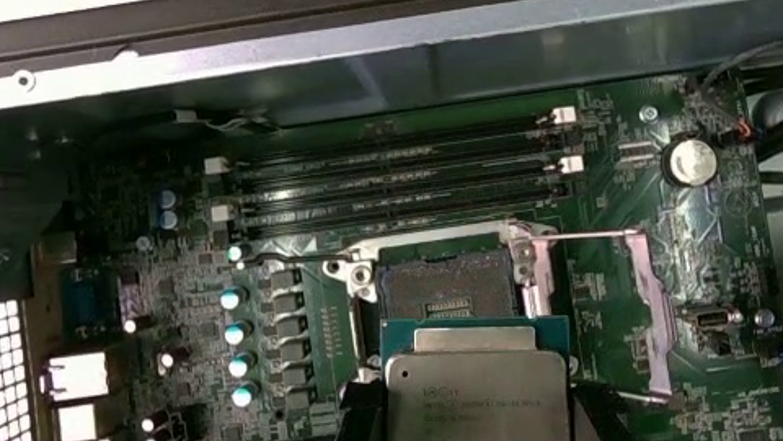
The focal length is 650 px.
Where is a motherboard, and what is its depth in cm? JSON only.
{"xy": [250, 262], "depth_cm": 28.2}
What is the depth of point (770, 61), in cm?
28.7
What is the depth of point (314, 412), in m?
0.278
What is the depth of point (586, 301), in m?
0.279
